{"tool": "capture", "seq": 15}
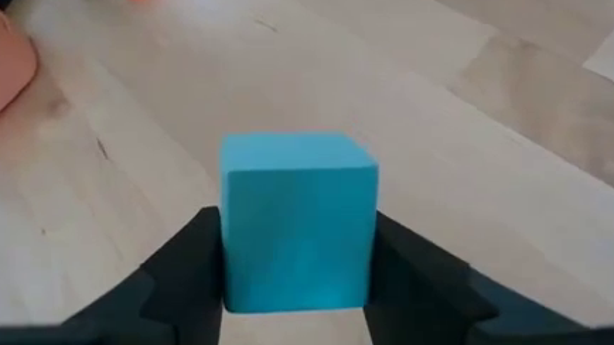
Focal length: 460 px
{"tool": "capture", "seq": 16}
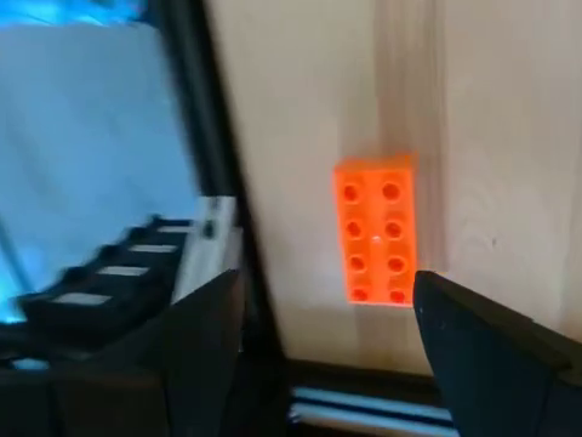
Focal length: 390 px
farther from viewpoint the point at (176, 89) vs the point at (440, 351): The point at (176, 89).
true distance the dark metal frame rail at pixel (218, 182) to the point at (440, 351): 5.9 inches.
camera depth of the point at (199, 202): 8.6 inches.
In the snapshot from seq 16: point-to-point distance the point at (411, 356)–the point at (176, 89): 7.4 inches.
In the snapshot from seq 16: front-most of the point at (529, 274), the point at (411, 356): The point at (529, 274).
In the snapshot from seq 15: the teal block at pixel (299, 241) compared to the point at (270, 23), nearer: The teal block at pixel (299, 241).
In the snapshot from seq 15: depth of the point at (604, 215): 9.2 inches.
